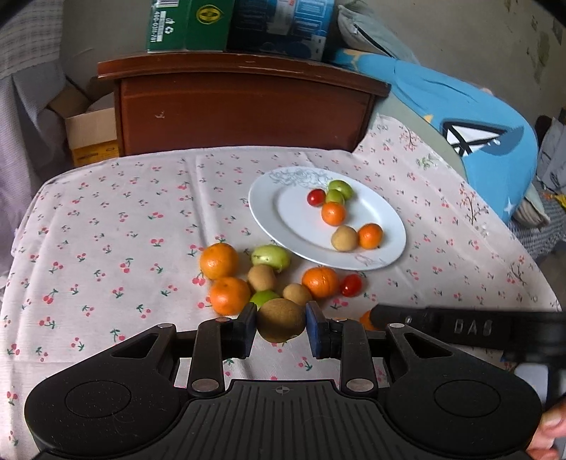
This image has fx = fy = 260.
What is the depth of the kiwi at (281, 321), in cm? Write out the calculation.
Physical span: about 2.5 cm
Opposite edges: (281, 298), (281, 343)
Span in pixels = 343 - 298 = 45 px
Depth = focal length * physical span / span in pixels = 260 * 2.5 / 45 = 14.4 cm
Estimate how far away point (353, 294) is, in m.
0.241
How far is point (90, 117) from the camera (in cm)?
37.0
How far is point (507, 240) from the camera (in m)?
0.271
